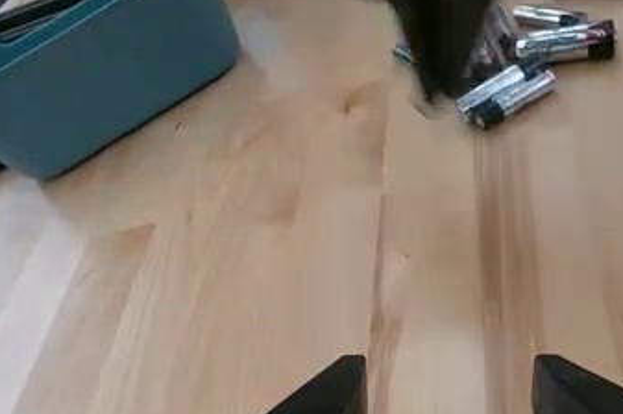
Horizontally, the silvery battery seen at (533, 15) is offset from the gripper to the right.
Projected onto the approach axis, the distance from the fingertips to the silvery battery seen at (533, 15) comes to 272 mm.
In this camera frame, the fingers aim at the silvery battery seen at (533, 15) once they move up.
